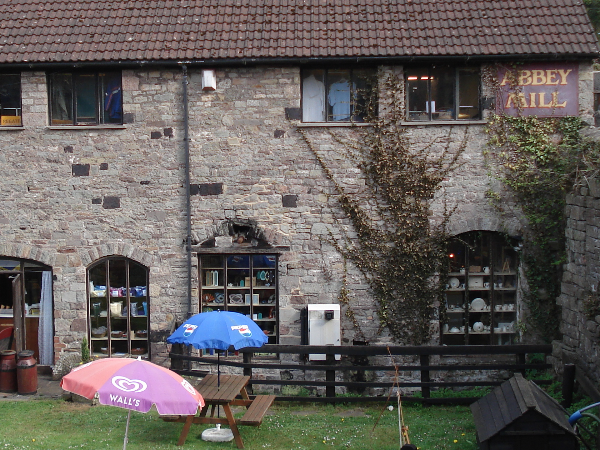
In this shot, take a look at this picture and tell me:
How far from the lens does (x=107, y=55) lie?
12362 mm

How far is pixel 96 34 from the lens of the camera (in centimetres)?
1279

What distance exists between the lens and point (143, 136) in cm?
1273

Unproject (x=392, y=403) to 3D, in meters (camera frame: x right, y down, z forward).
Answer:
(1.45, 2.80, 11.68)

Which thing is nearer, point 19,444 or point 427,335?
point 19,444

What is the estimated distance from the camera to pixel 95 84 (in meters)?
12.8

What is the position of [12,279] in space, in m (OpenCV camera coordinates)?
(-5.34, 1.02, 13.13)

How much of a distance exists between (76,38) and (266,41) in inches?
136

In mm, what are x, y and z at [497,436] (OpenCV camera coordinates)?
(2207, 2369, 8421)

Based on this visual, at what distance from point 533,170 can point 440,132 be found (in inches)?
66.6

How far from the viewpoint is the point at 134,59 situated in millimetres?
12333

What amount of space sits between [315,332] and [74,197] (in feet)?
16.2

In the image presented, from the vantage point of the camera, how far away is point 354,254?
1279 centimetres

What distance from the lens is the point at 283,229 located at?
506 inches

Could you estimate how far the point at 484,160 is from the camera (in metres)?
12.8

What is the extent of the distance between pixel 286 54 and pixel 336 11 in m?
1.61

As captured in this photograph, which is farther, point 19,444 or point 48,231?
point 48,231

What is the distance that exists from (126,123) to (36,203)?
2180mm

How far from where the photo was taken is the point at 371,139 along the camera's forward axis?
12747 millimetres

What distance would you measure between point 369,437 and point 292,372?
10.1 ft

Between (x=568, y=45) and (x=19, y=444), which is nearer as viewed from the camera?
(x=19, y=444)
